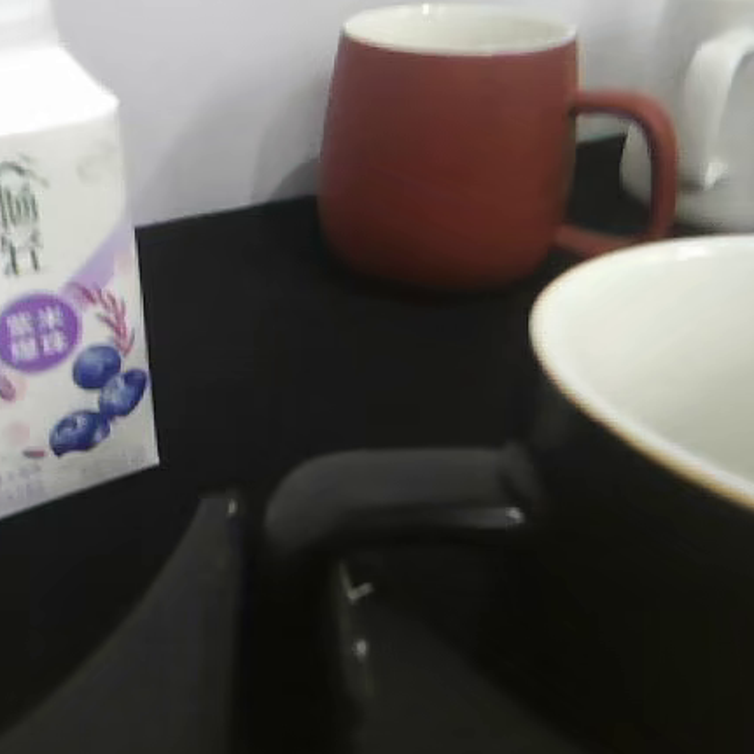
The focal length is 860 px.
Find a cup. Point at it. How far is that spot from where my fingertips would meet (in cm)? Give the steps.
Where the fingertips would meet: pixel (270, 556), depth ~ 12.0 cm
Cup: pixel (450, 135), depth ~ 27.5 cm
Forward = object depth - fingertip depth = 27.5 - 12.0 = 15.5 cm
Right of the fingertips ~ 6.0 cm
Down from the fingertips ~ -9.4 cm
Distance = sqrt(forward**2 + right**2 + down**2) = sqrt(15.5**2 + 6.0**2 + (-9.4)**2) = 19.1 cm
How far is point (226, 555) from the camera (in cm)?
10.6
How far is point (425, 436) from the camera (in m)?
0.232
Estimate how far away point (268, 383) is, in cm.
25.4
